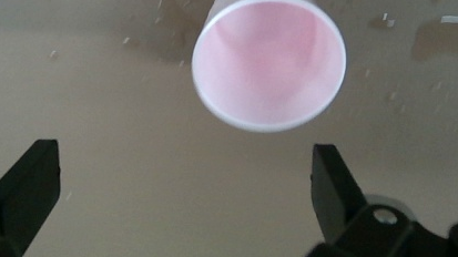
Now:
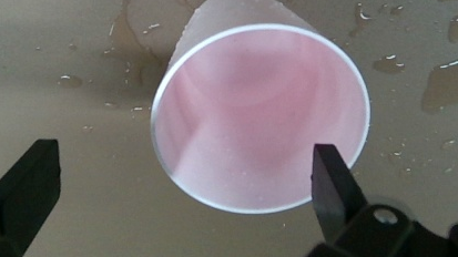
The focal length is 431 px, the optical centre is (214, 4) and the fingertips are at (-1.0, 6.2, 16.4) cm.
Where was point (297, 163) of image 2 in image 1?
[300, 97]
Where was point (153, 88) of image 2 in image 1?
[193, 46]
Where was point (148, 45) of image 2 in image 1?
[188, 14]
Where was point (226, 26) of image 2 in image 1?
out of view
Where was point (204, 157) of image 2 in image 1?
[231, 92]
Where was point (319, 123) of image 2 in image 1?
[317, 68]
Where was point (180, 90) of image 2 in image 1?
[212, 45]
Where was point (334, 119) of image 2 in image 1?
[326, 64]
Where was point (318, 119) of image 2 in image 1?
[316, 65]
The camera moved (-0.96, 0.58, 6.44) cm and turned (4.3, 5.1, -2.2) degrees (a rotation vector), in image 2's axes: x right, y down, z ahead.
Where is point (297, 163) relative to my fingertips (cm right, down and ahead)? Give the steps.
Match in image 1: (300, 97)
Lens distortion: small
Corrected for the turn = (300, 97) rotated by (-4.3, -5.1, 2.2) degrees = (258, 133)
Parallax in x = 258 - 297 = -39 px
Pixels from centre = 258 - 214 = 44 px
Depth = (focal length × move right - pixels from centre × move ahead) / parallax = (431 × (-0.96) - 44 × 6.44) / (-39) = (-413.76 - 283.36) / (-39) = -697.12 / (-39) = 17.9 cm
Right of the camera = (x - centre x) × depth / focal length = (297 - 214) × 17.9 / 431 = 3.4 cm
Down from the camera = (y - centre y) × depth / focal length = (163 - 4) × 17.9 / 431 = 6.6 cm
Offset = (right, down, depth) - fingertips = (3.4, 6.6, 17.9) - (-1.0, 6.2, 16.4) = (4.4, 0.4, 1.5) cm
Is that point where the fingertips would close? maybe
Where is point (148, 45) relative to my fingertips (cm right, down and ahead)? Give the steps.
Match in image 1: (188, 14)
Lens distortion: small
Corrected for the turn = (188, 14) rotated by (-4.3, -5.1, 2.2) degrees = (148, 45)
Parallax in x = 148 - 148 = 0 px, too small to triangulate
Estimated depth ≈ 23.0 cm
Right of the camera = (x - centre x) × depth / focal length = (148 - 214) × 23.0 / 431 = -3.5 cm
Down from the camera = (y - centre y) × depth / focal length = (45 - 4) × 23.0 / 431 = 2.2 cm
Offset = (right, down, depth) - fingertips = (-3.5, 2.2, 23.0) - (-1.0, 6.2, 16.4) = (-2.5, -4.0, 6.6) cm
Is that point where the fingertips would close? no
